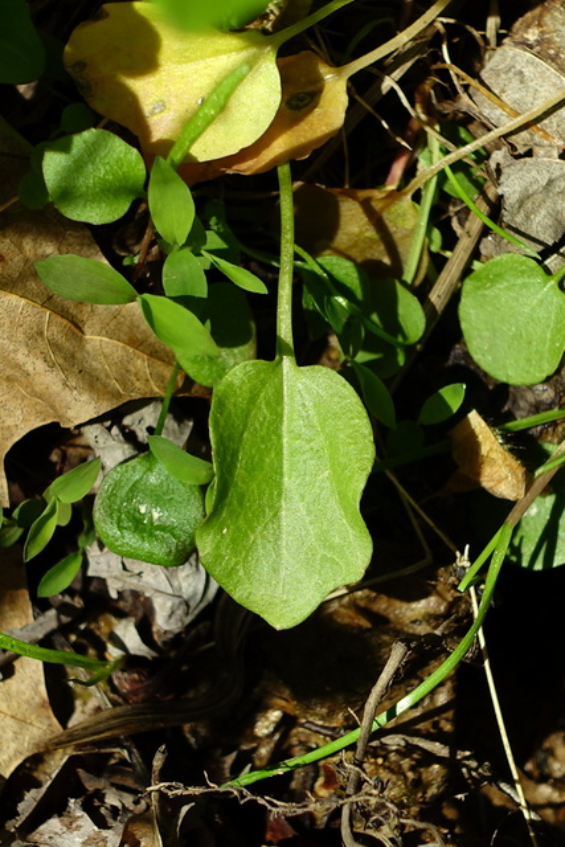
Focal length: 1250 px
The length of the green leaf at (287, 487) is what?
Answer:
about 33 millimetres
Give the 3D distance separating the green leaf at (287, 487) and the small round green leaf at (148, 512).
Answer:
about 19 millimetres
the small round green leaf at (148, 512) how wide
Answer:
about 15 millimetres
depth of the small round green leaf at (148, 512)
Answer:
about 161 millimetres
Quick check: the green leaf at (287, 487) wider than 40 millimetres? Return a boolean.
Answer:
false
